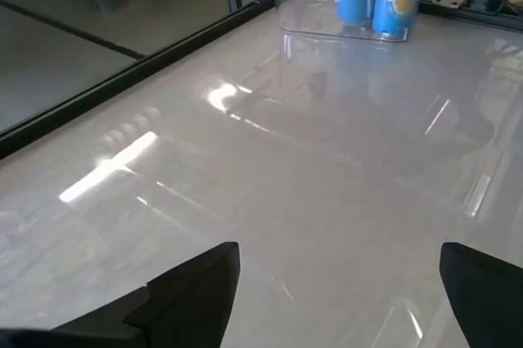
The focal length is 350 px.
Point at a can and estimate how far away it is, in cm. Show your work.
Location: (393, 17)
Opposite edges: (373, 20), (412, 20)
Size in the image = 412 - 373 = 39 px
Physical size ≈ 6.4 cm
Distance from the camera = focal length · physical size / size in the image = 350 · 6.4 / 39 = 57.4 cm
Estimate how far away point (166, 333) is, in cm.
6.5
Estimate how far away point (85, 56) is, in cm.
233.1
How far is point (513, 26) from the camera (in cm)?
59.9
